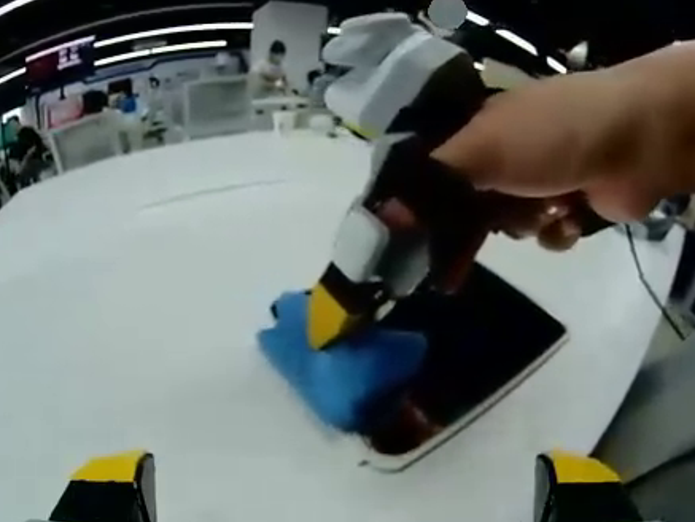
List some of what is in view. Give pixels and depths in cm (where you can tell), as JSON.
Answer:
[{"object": "mirror", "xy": [485, 341]}, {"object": "cloth", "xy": [334, 365], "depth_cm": 18.3}]

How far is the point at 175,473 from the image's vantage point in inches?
5.43

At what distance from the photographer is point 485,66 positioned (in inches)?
39.84

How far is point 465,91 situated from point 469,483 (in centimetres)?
20.0

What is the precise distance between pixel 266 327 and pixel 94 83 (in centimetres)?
630.8

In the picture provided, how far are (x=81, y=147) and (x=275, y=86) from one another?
2.918 m

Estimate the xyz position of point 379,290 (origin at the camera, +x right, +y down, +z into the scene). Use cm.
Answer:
(1.6, 1.5, 17.2)

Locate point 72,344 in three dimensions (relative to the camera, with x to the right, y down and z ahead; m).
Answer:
(-0.231, 0.061, 0.207)

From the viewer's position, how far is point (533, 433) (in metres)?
0.176

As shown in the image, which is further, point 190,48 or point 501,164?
point 190,48

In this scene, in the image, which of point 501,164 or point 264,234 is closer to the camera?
point 501,164

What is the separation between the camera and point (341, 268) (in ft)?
0.526

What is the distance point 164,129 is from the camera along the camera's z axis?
2.577 m

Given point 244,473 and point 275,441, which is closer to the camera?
point 244,473

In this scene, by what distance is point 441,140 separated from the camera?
134 mm

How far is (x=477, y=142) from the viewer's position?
11.9 cm

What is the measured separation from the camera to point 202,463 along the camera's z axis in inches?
5.77

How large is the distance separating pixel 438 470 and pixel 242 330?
0.171 meters
